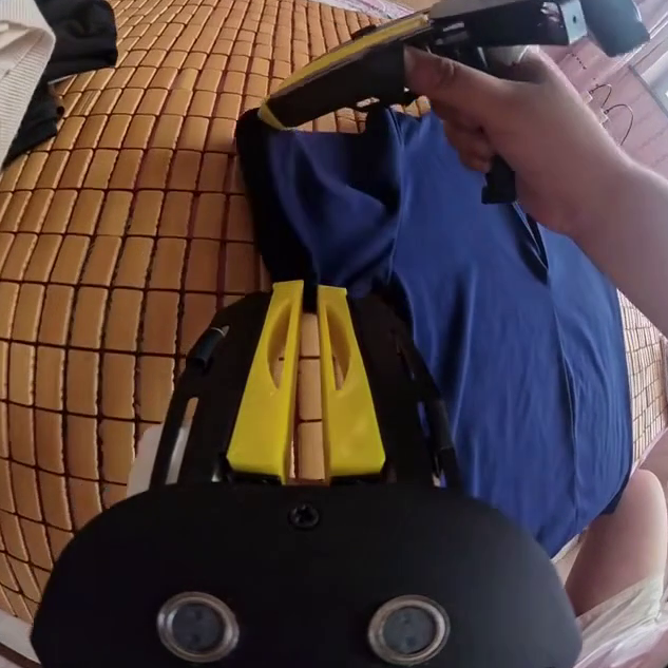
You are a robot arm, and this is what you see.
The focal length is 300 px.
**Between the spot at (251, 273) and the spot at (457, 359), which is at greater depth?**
The spot at (457, 359)

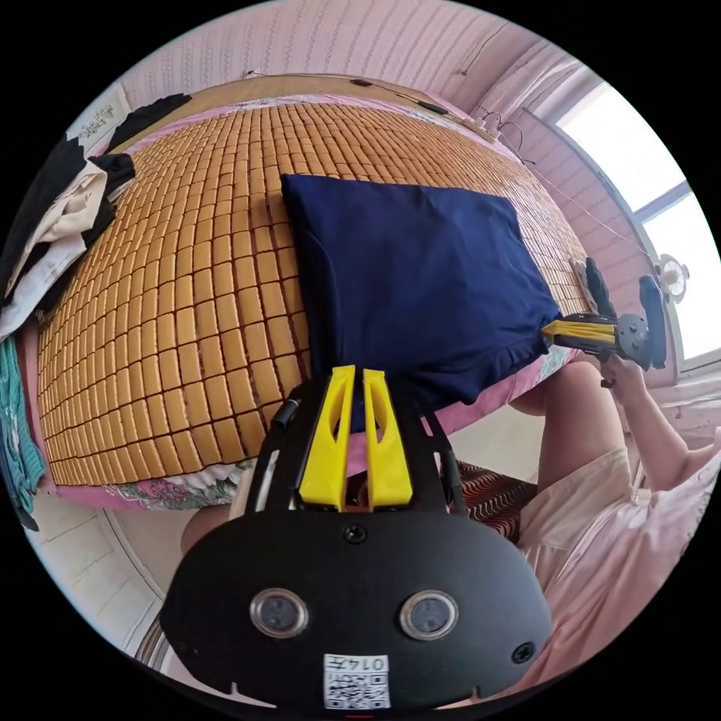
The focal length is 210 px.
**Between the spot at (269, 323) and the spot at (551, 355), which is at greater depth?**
The spot at (551, 355)

